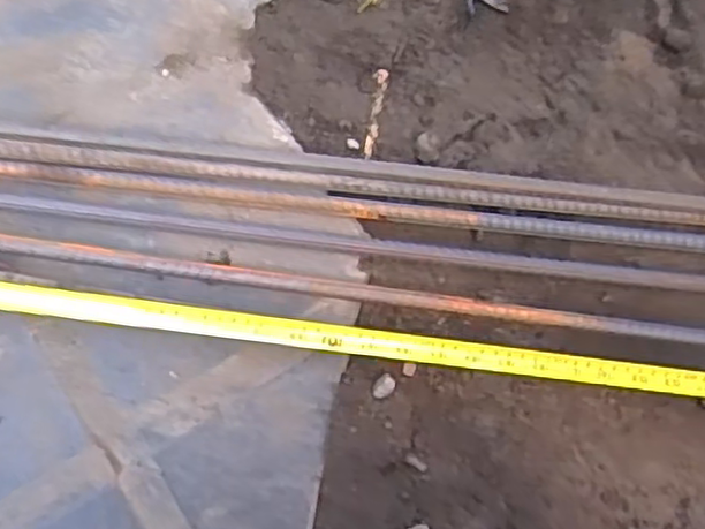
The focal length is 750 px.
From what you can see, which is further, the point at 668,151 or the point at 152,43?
the point at 668,151

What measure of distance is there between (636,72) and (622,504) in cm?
35.5

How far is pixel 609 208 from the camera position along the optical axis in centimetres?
61.5

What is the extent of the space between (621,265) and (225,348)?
1.074 ft

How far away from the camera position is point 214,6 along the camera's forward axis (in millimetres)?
580

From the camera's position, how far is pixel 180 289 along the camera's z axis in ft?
1.790

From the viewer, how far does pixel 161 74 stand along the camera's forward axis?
56.4 centimetres

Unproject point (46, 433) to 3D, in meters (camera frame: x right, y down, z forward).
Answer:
(-0.221, 0.121, 0.517)

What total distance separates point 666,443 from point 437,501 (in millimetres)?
191

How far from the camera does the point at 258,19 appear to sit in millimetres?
590

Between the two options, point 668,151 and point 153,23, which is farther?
point 668,151

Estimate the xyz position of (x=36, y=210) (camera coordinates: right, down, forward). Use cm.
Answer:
(-23.4, -4.0, 52.9)

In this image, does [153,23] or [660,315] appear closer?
[153,23]

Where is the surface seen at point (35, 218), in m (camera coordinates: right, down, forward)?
(-0.236, -0.034, 0.530)

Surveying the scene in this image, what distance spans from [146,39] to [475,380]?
1.207ft

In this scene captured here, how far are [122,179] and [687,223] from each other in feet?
1.444

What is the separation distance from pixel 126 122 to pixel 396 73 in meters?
0.227

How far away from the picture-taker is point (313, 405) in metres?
0.555

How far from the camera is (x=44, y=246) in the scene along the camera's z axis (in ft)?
1.665

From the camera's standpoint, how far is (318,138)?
604 mm

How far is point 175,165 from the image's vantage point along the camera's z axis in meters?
0.542
